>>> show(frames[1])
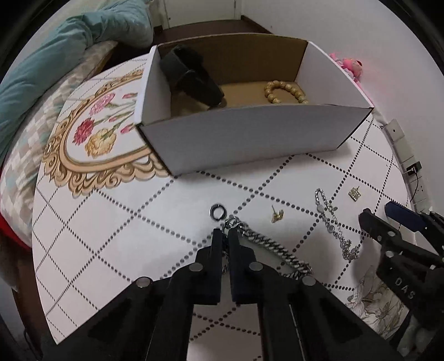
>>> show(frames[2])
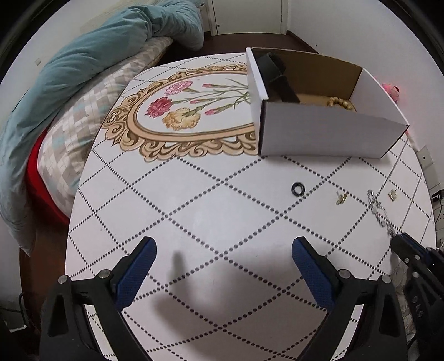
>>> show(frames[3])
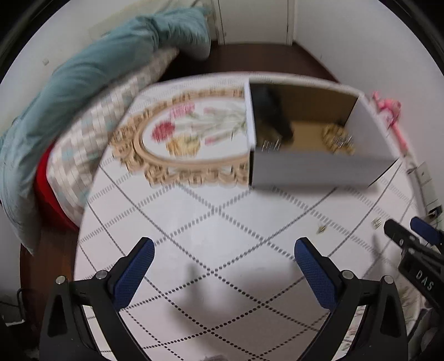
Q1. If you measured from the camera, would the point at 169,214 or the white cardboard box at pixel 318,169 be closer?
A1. The white cardboard box at pixel 318,169.

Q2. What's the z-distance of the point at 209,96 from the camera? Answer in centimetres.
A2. Approx. 28.4 cm.

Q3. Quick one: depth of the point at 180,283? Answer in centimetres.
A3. Approx. 15.6 cm.

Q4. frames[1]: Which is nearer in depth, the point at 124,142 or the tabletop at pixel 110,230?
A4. The tabletop at pixel 110,230.

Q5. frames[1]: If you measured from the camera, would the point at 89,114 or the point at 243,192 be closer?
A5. The point at 243,192.

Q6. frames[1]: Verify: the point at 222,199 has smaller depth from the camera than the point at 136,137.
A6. Yes.

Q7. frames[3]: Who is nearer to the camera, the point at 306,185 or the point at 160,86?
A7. The point at 306,185.

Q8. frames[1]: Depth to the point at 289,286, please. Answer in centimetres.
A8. Approx. 6.6 cm.

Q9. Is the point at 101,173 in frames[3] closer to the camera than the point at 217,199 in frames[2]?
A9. No.

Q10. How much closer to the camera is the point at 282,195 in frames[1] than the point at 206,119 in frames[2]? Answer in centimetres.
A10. 6.0 cm.

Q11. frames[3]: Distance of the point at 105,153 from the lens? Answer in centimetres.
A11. Approx. 25.4 cm.

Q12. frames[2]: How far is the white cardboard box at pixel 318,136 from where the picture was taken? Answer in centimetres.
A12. Approx. 13.4 cm.

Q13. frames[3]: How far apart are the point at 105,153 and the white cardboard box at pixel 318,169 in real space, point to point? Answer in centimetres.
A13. Approx. 33.2 cm.

